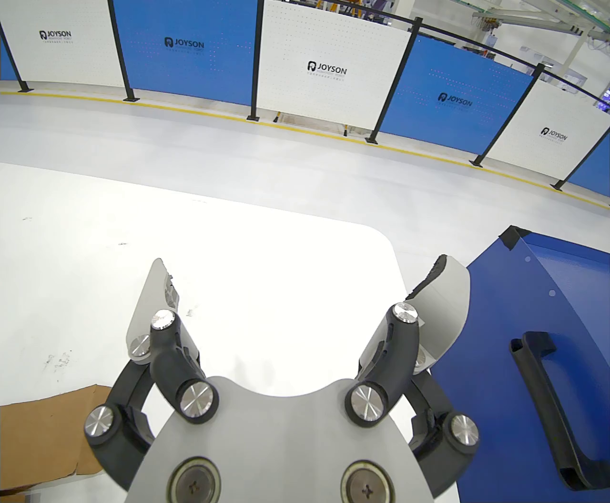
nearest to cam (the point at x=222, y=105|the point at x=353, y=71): the point at x=353, y=71
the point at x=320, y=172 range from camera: 2.0 m
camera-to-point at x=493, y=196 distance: 2.2 m
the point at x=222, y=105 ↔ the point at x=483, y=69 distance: 2.9 m
